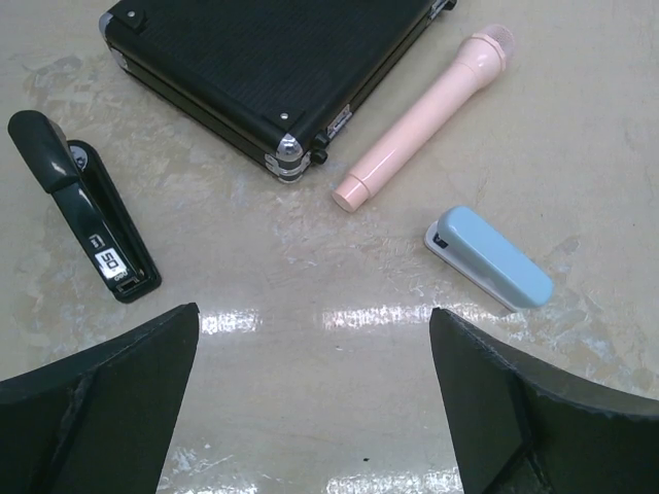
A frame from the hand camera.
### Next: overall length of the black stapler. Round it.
About 0.16 m

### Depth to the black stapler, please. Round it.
About 0.29 m

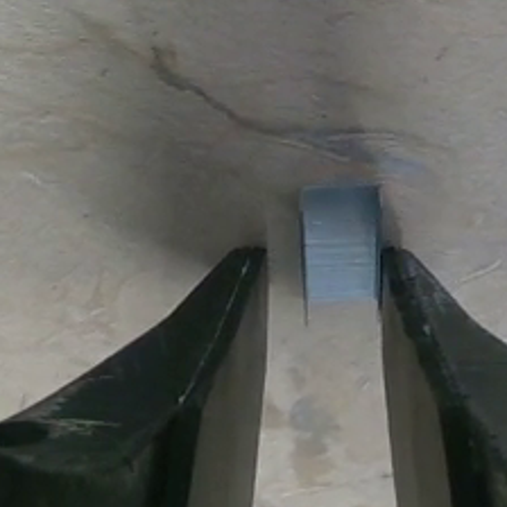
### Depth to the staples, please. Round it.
About 0.15 m

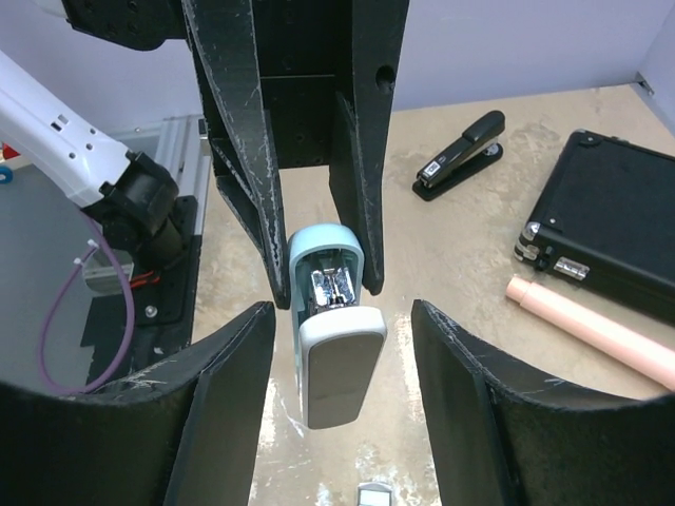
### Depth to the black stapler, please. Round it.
About 0.55 m

